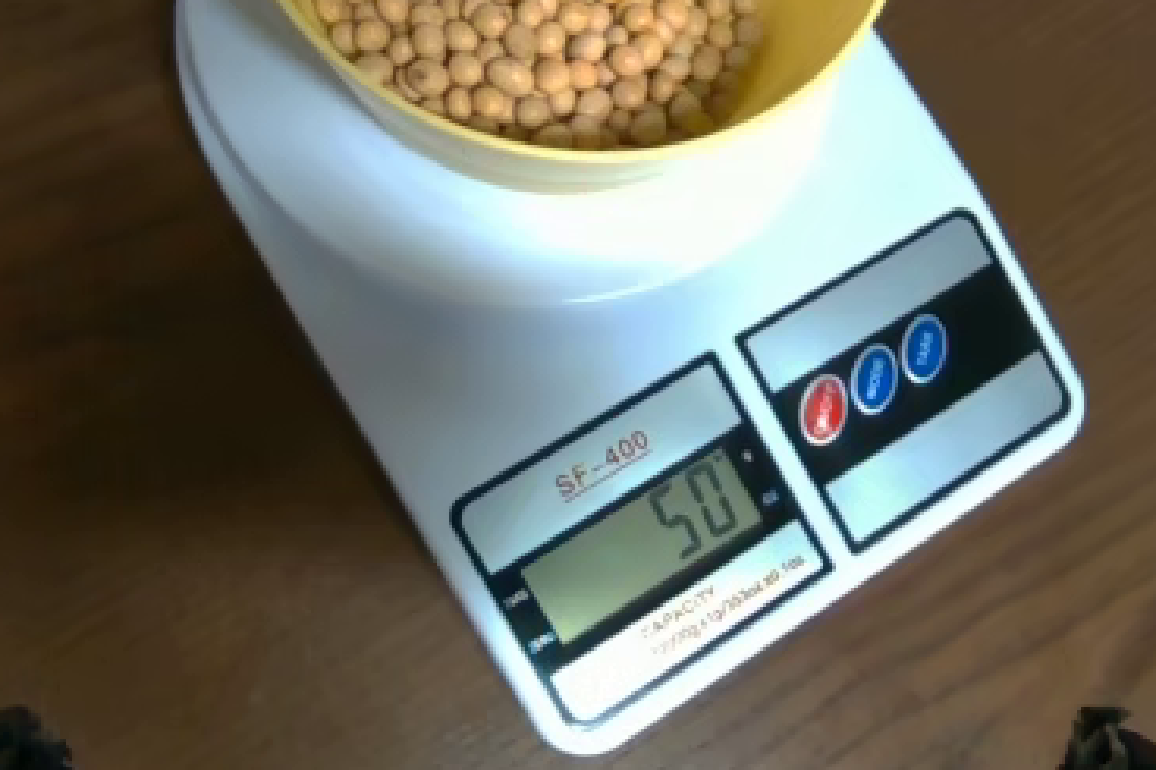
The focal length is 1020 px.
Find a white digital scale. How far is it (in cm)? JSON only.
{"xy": [683, 425], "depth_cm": 22.1}
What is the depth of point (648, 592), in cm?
21.7
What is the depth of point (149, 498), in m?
0.224
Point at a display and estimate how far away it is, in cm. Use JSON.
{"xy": [670, 529], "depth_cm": 21.9}
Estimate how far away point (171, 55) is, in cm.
24.3
